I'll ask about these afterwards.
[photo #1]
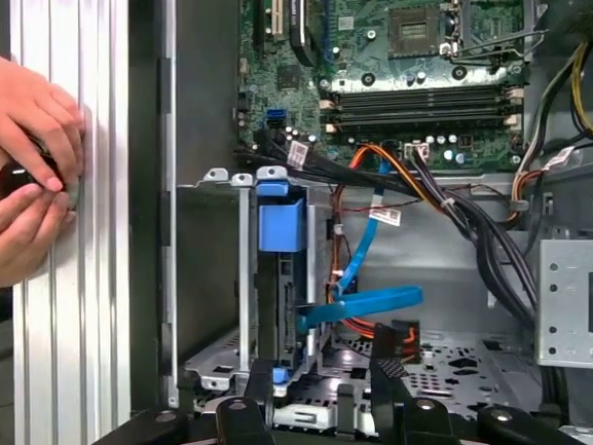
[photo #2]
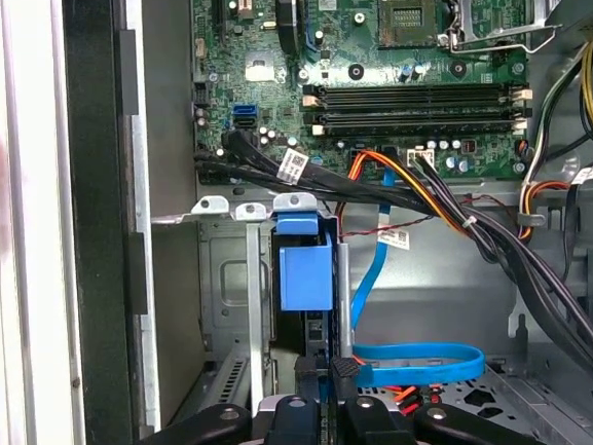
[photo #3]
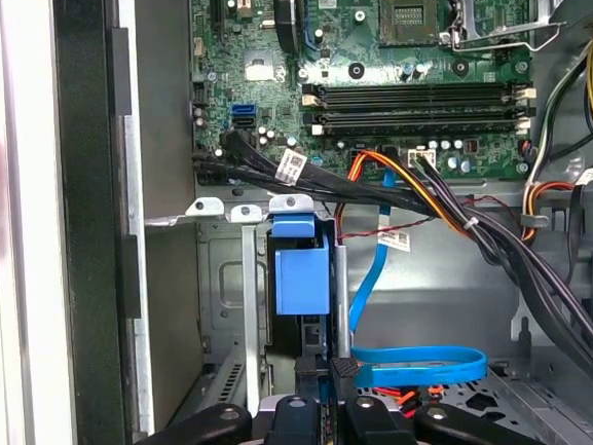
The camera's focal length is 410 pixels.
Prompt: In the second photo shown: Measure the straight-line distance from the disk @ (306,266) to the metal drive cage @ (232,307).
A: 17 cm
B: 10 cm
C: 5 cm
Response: A

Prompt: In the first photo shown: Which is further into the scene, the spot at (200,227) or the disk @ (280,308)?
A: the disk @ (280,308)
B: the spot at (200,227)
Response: B

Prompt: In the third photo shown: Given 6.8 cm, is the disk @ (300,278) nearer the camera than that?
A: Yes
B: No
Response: B

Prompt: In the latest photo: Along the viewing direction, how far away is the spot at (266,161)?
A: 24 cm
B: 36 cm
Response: A

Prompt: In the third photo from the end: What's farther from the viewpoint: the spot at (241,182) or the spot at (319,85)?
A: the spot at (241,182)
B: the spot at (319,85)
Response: B

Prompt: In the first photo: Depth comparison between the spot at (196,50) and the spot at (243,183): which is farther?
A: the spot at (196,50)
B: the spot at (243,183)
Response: A

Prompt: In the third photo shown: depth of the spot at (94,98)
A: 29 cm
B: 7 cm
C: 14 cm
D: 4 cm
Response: C

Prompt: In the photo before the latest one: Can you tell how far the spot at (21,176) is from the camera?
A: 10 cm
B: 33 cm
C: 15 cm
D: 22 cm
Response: B

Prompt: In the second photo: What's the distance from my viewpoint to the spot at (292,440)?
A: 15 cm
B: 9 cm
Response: B

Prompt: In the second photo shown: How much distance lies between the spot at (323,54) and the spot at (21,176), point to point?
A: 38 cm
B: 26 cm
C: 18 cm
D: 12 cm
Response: B

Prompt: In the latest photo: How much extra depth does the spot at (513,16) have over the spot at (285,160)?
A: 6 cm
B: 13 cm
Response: A

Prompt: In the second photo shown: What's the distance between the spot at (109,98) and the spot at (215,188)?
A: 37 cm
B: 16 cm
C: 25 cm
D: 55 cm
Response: B

